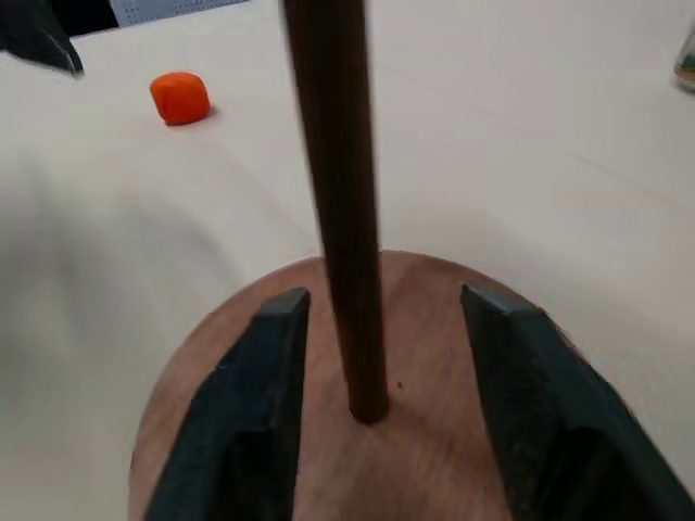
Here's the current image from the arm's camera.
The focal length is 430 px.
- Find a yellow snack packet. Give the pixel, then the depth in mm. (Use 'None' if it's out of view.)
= None
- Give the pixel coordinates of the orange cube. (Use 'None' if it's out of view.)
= column 179, row 97
